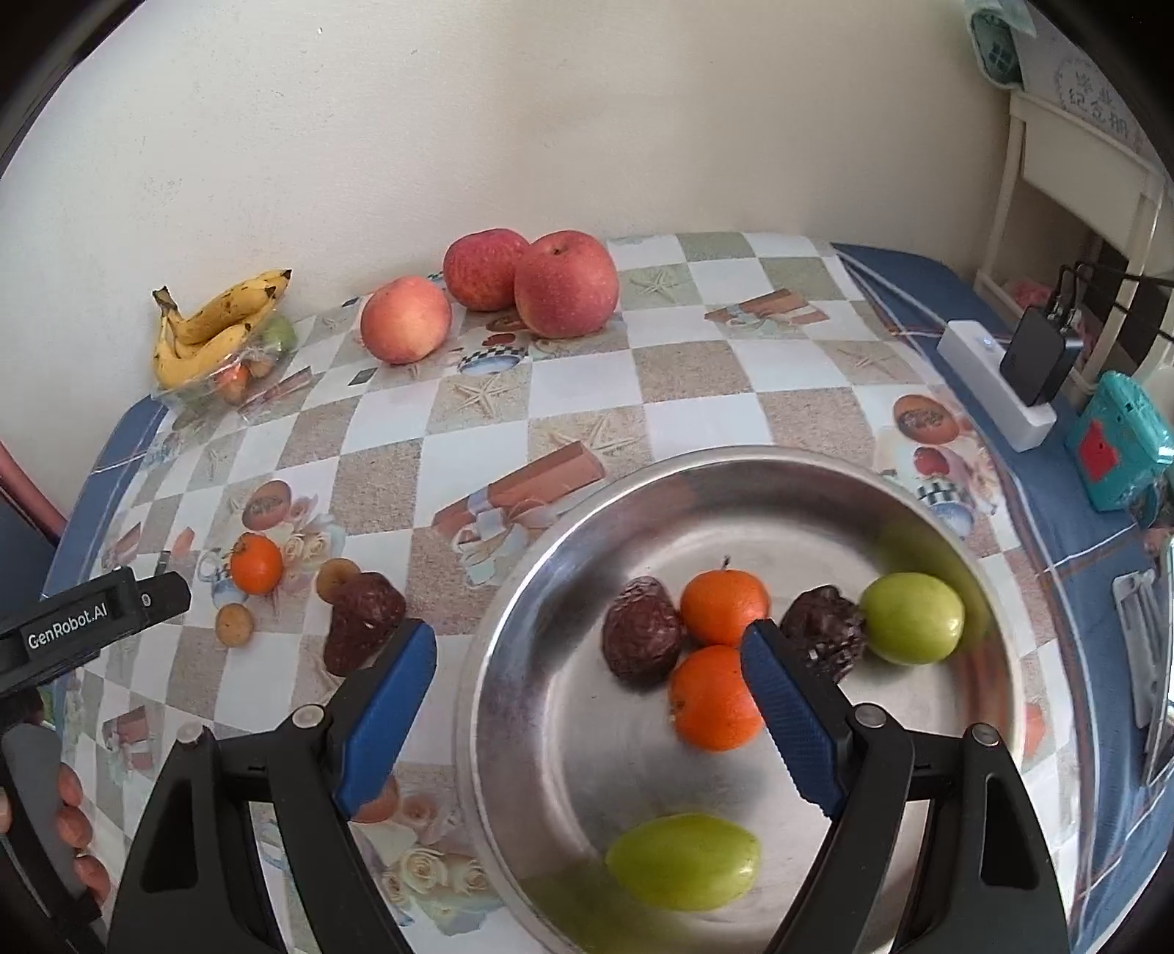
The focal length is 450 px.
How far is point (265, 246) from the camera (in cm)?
34.4
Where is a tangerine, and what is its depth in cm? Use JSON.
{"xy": [711, 704], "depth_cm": 13.8}
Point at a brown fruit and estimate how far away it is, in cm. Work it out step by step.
Pixel: (642, 624)
Edge pixels: (619, 593), (662, 679)
Apparent size = sqrt((662 - 619)^2 + (679 - 593)^2) = 96 px
Real size: about 3.7 cm
Distance from the camera = focal length * real size / apparent size = 450 * 3.7 / 96 = 17.3 cm
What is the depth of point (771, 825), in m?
0.133
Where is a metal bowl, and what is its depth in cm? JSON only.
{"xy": [564, 756], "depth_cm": 16.1}
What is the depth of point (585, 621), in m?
0.188
